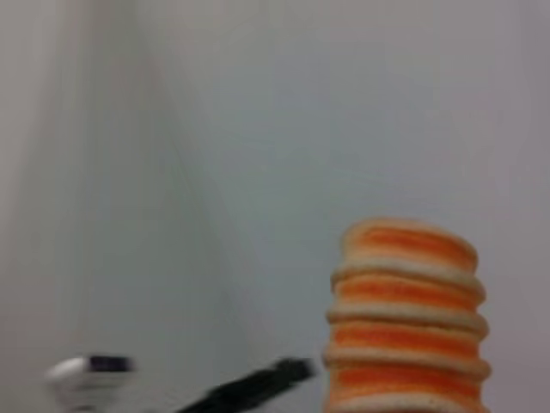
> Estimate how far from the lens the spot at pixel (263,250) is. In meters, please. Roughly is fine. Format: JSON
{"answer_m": 0.58}
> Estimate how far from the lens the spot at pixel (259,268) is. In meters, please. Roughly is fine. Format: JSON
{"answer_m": 0.58}
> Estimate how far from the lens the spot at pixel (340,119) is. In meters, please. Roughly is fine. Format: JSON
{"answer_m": 0.51}
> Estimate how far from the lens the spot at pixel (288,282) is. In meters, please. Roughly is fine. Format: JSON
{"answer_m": 0.57}
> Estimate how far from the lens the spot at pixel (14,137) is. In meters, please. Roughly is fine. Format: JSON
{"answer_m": 0.70}
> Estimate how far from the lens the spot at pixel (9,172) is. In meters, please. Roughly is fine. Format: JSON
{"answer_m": 0.71}
